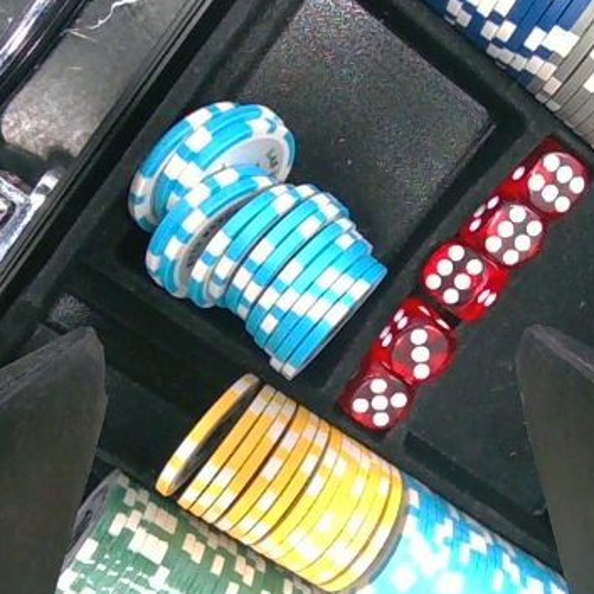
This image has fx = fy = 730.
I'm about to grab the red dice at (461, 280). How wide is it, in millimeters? 22 mm
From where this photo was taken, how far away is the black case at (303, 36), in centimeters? 20 cm
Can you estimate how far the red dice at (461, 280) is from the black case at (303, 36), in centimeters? 8 cm
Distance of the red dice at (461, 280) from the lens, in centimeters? 20 cm
